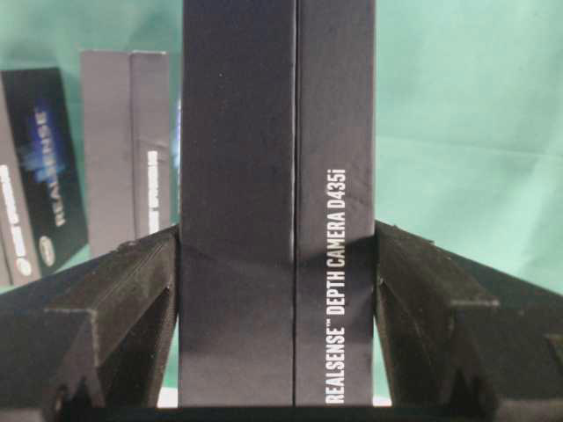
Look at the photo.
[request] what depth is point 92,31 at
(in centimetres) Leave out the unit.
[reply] 43
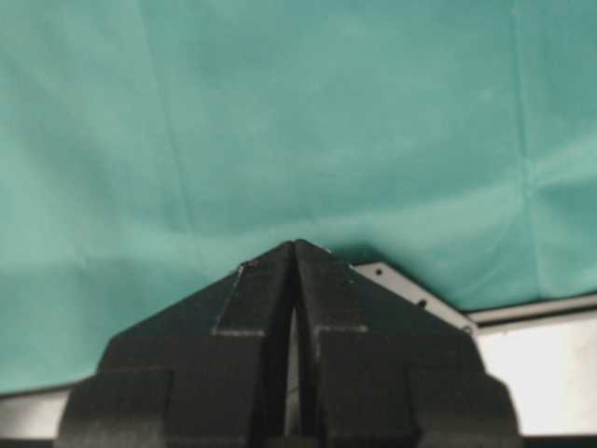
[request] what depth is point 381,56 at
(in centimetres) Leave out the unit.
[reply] 40
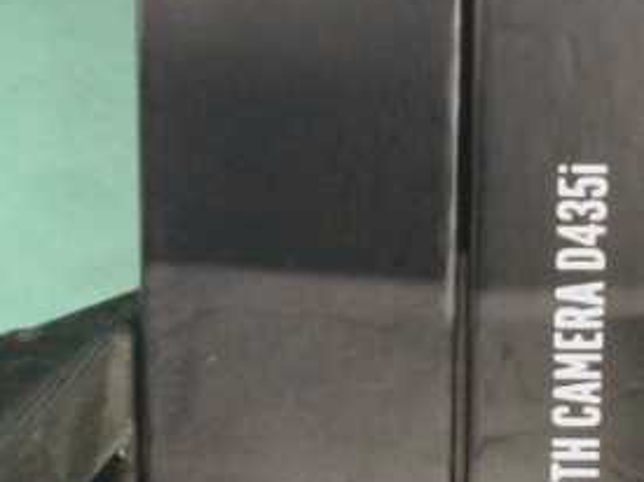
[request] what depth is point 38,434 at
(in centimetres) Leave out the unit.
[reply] 12
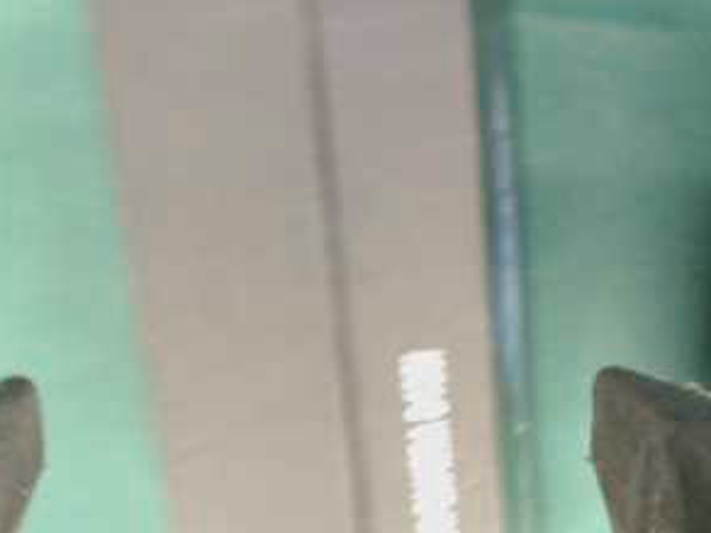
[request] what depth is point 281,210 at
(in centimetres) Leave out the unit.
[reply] 23
